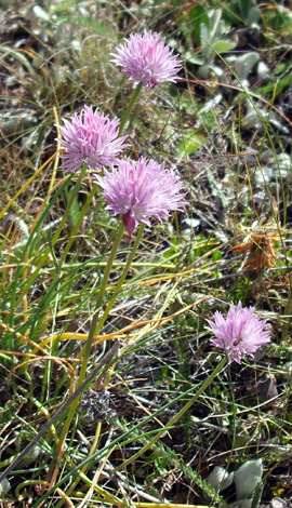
Query: Where along the depth axis is the spot at pixel (137, 409), counting from the camera?
Result: approx. 0.444 meters
Query: For this photo, is the small florets at (141, 191) or the green stem at (54, 237) closer to the camera?
Result: the small florets
Query: Estimate depth: the flower stem at (91, 339).
Result: approx. 0.344 meters
Query: What's the distance between the small florets at (141, 191) and the green stem at (54, 237)?
Result: approx. 0.093 meters
Query: Distance from the spot at pixel (108, 143) to the flower stem at (91, 339)?
Result: approx. 0.081 meters
